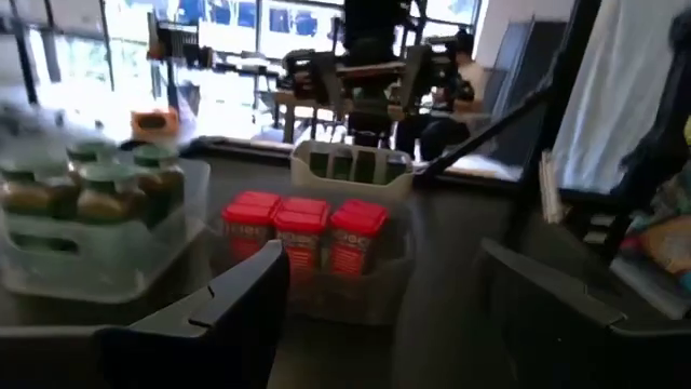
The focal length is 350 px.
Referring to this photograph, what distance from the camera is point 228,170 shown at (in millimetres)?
794

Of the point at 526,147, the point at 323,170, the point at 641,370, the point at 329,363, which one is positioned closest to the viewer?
the point at 641,370

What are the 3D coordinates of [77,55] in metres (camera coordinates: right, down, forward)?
(-2.705, -1.415, 3.443)

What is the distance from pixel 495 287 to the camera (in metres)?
0.091

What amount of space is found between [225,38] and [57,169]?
12.379 ft

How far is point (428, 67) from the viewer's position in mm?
364

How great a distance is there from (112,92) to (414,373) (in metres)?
4.360

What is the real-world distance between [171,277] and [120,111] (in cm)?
397.0

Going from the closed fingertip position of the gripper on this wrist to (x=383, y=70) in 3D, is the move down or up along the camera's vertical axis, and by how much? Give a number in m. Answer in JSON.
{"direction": "up", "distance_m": 0.153}

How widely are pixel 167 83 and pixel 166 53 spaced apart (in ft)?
0.970

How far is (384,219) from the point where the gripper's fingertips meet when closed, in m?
0.251

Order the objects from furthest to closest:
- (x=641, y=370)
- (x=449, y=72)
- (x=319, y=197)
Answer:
(x=319, y=197) → (x=449, y=72) → (x=641, y=370)

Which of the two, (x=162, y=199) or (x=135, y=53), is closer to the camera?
(x=162, y=199)

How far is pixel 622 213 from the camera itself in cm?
76.4

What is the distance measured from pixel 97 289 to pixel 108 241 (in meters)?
0.052

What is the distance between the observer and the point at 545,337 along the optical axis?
0.237 feet

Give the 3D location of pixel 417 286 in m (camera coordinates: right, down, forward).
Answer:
(0.084, 0.110, 0.431)

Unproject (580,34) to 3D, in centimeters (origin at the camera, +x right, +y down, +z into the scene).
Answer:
(43.4, -30.7, 64.9)

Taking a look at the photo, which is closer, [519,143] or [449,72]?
[449,72]

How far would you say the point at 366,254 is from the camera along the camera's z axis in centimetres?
34.0

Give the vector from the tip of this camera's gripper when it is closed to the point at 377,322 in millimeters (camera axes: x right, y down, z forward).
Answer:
(17, 98, 218)

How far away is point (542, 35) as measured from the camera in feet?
9.439

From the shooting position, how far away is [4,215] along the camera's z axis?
11.88 inches

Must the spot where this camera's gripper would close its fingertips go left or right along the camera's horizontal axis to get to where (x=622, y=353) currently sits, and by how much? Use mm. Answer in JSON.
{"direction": "right", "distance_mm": 33}

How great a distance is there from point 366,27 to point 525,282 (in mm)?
343

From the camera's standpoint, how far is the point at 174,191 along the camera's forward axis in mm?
388
